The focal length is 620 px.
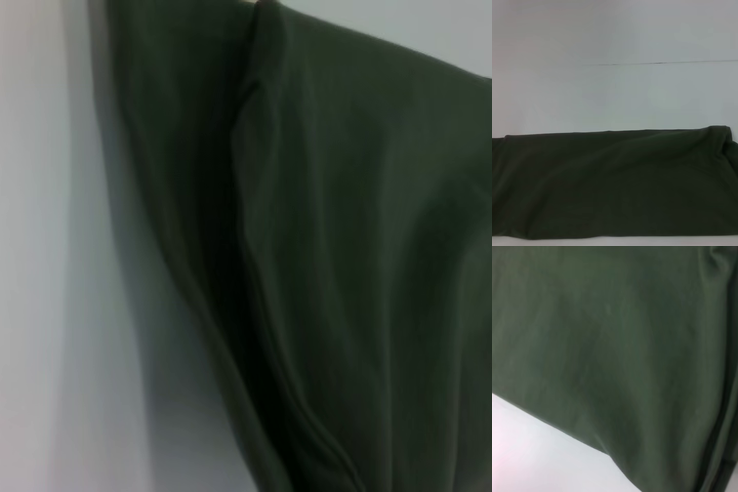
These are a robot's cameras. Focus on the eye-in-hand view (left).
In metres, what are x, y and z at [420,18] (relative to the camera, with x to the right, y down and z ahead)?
(0.096, -0.125, 0.353)

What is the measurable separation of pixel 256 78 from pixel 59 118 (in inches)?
3.48

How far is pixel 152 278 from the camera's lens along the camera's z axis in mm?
217

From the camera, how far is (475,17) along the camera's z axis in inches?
15.58

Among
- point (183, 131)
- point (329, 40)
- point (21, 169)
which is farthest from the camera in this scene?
point (329, 40)

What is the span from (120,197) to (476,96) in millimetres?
244

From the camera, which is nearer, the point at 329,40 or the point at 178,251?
the point at 178,251

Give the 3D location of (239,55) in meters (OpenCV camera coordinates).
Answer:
(-0.003, -0.078, 0.257)

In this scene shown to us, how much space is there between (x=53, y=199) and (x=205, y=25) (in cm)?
10.2

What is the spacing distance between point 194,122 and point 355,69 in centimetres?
10.8

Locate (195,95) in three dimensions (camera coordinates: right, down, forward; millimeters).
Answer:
(-20, -58, 240)

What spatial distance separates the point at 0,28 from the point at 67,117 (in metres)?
0.032

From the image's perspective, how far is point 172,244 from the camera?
22.3 centimetres

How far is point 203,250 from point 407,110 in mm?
152

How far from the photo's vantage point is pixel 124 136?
0.711ft

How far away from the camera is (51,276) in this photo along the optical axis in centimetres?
18.9

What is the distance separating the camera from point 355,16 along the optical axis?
0.313 m

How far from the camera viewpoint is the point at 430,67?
344 mm

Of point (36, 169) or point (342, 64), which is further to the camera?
point (342, 64)

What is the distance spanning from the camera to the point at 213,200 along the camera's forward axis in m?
0.238

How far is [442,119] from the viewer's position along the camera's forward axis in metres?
0.344

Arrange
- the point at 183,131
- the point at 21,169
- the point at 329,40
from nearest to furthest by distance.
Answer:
the point at 21,169, the point at 183,131, the point at 329,40
